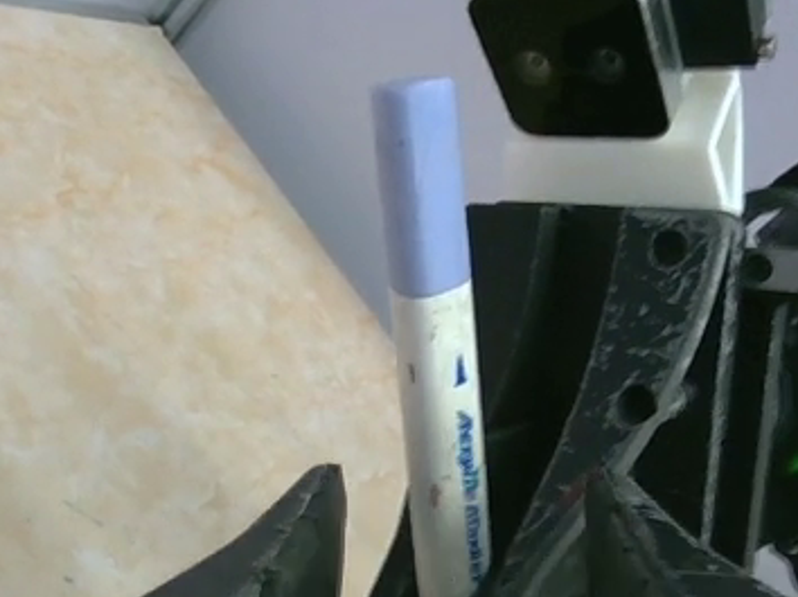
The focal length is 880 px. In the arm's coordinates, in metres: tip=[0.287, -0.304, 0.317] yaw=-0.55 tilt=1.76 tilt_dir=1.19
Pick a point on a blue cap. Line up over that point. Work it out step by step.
Blue cap: at (413, 113)
Spot straight below the gripper: (468, 488)
Offset right in the image ~ -0.047 m
Offset up in the image ~ 0.006 m
Image right, in the arm's axes = (cos(yaw), sin(yaw)) = (cos(-0.55), sin(-0.55)) = (0.853, -0.523)
Image up, in the arm's axes = (-sin(yaw), cos(yaw)) = (0.523, 0.853)
Move = offset right * image right + offset up * image up = -0.047 * (0.853, -0.523) + 0.006 * (0.523, 0.853) = (-0.037, 0.030) m
Goal = tip + move = (0.287, -0.304) + (-0.037, 0.030) = (0.250, -0.274) m
Distance to move = sqrt((-0.037)**2 + 0.030**2) = 0.048 m
Lined up before moving (within 0.02 m)? 0.048 >= 0.02, so no
